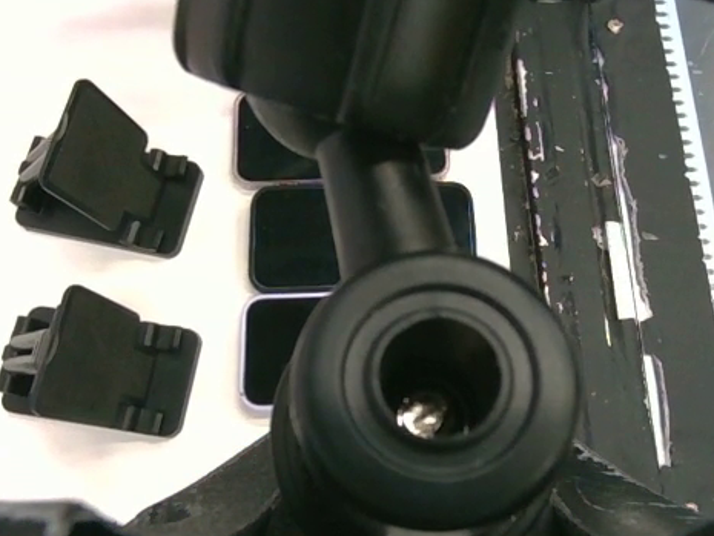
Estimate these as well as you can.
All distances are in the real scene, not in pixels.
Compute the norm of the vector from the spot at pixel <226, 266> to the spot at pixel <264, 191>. 5.8 centimetres
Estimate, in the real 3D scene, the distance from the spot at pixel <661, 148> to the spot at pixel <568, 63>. 9.3 centimetres
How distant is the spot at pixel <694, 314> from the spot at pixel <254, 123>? 33.1 centimetres
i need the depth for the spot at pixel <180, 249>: 46.6 centimetres
